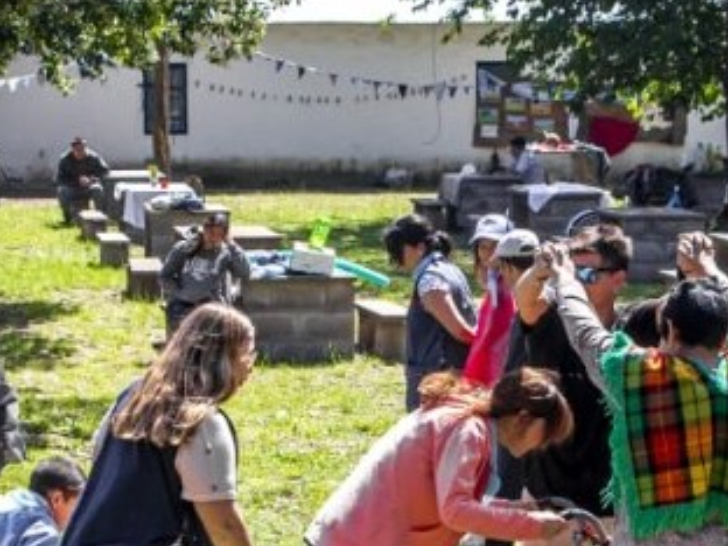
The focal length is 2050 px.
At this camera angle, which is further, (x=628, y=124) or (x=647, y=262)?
(x=628, y=124)

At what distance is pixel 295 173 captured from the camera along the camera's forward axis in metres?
38.8

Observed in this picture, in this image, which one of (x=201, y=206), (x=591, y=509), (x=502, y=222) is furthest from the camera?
(x=201, y=206)

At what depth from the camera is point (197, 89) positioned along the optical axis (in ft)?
127

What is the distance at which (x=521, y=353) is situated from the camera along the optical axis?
781 cm

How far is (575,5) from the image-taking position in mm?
26532

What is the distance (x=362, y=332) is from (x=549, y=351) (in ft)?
29.9

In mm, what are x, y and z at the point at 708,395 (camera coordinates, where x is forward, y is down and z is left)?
(5611, 337, -949)

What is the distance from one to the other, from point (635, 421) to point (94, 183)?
25220mm

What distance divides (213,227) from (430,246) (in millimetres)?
3556

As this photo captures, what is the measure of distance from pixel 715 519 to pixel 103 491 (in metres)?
1.71

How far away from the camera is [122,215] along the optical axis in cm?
2720

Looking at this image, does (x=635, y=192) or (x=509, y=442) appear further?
(x=635, y=192)

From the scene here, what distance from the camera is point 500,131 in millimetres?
38856

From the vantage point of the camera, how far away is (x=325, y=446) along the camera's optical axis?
12856 millimetres

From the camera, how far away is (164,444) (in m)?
5.71

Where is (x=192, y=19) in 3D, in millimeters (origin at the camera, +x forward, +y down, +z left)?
(22598, -2762, 1874)

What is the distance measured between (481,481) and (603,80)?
21085 millimetres

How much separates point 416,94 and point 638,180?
514 inches

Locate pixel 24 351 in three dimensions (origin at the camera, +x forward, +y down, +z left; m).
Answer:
(17.31, 0.66, 2.87)

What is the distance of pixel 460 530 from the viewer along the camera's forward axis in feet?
19.6

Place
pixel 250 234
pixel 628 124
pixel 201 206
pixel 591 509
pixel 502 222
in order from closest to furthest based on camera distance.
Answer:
pixel 591 509 < pixel 502 222 < pixel 250 234 < pixel 201 206 < pixel 628 124
